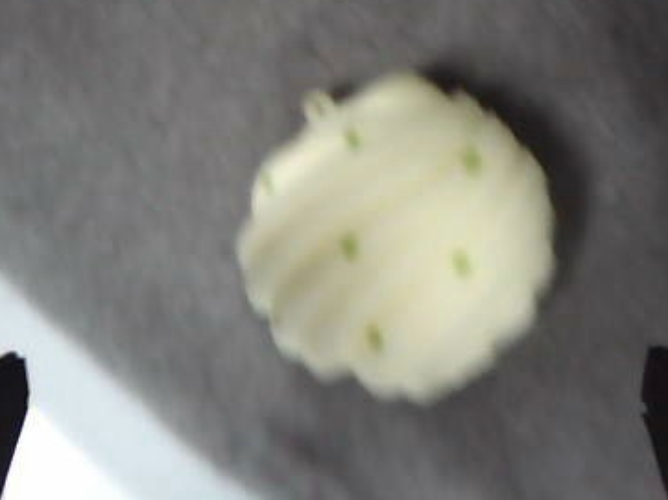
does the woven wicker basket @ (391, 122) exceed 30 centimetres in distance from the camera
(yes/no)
I don't see a woven wicker basket.
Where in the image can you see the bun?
(397, 233)
